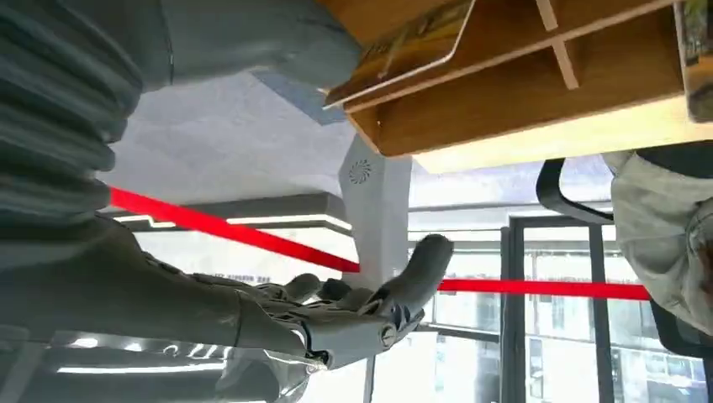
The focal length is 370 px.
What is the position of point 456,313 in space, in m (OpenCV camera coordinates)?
(0.893, 0.981, 3.255)

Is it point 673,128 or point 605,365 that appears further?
point 605,365

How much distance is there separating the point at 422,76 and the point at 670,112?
1.150 feet

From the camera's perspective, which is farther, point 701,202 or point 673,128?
point 701,202

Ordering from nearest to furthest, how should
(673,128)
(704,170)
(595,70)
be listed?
1. (595,70)
2. (673,128)
3. (704,170)

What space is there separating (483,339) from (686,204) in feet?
8.70

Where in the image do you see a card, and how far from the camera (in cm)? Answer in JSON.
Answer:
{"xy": [404, 46], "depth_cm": 13.1}

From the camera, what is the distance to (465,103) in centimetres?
17.1

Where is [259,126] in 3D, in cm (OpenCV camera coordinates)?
(-61.7, -49.7, 230.9)

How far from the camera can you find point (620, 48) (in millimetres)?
131

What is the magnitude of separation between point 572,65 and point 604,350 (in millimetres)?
2940

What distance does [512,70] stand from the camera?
158 mm

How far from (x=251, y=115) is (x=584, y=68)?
221.4 cm

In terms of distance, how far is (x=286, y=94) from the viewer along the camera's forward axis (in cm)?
193.7

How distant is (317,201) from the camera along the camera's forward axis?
3.63 meters

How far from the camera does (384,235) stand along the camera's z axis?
117.5 centimetres

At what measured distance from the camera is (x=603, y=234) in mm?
2710

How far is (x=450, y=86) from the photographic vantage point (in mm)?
179
